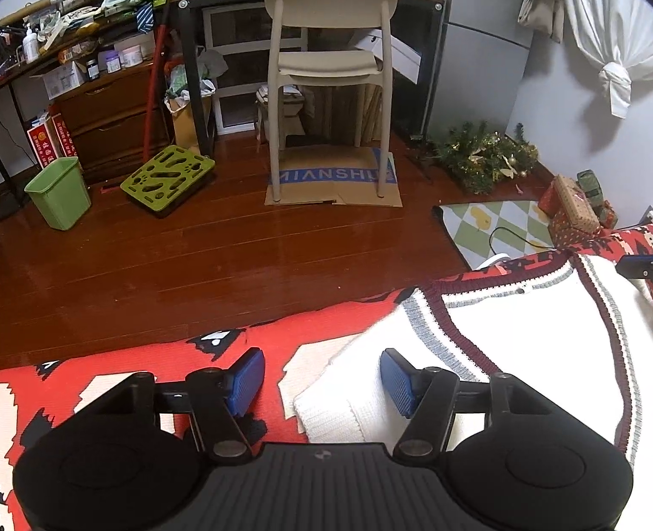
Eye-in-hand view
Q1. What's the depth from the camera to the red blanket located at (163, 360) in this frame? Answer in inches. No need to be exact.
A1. 6 in

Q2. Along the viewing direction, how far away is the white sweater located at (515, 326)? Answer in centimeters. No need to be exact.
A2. 18 cm

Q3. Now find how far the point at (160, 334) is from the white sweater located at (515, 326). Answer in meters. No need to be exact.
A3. 0.80 m

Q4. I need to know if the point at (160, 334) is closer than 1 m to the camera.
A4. yes

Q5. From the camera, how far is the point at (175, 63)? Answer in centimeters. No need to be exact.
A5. 101 cm

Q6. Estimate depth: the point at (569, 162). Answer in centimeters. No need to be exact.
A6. 110 cm

